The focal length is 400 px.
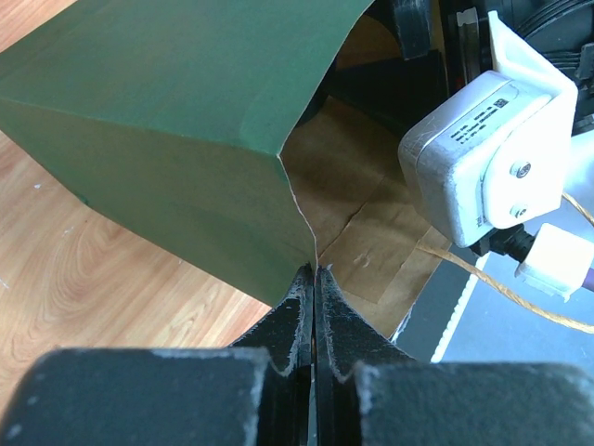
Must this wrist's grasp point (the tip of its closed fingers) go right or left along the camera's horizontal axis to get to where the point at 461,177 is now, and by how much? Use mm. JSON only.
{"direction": "right", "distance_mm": 40}

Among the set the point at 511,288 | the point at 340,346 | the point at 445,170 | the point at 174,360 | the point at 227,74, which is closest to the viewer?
the point at 174,360

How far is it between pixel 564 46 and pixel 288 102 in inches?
4.76

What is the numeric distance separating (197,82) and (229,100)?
0.074ft

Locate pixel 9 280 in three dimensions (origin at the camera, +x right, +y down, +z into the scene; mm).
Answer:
(-207, 41, 297)

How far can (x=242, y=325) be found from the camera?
35.5 centimetres

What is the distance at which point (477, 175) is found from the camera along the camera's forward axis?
0.371ft

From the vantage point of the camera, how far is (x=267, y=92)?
12.4 cm

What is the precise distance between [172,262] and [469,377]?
0.332 meters

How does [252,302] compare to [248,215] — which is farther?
[252,302]

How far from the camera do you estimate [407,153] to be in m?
0.127

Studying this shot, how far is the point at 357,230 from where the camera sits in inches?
8.35

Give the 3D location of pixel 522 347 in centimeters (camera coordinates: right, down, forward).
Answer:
(28.3, 15.5, 48.2)

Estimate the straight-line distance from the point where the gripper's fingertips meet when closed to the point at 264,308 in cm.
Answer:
22.7

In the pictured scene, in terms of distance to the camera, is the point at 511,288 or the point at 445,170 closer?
the point at 445,170

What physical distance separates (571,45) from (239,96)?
0.133 m

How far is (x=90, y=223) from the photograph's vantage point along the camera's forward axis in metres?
0.323

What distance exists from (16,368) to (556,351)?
58.4cm

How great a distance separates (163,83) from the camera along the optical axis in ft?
0.498

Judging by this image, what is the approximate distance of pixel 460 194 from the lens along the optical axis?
11.2 centimetres

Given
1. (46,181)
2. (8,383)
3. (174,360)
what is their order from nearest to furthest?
(174,360)
(8,383)
(46,181)

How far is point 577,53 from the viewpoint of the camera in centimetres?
15.5

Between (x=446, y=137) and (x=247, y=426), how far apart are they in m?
0.108

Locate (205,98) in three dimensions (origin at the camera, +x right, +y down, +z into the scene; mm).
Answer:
(-30, -41, 135)

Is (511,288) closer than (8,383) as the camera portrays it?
No

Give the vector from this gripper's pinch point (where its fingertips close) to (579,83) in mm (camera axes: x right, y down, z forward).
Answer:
(115, -79, 16)

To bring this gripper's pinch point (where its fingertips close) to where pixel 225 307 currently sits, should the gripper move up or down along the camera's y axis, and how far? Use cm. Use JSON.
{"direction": "down", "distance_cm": 5.4}
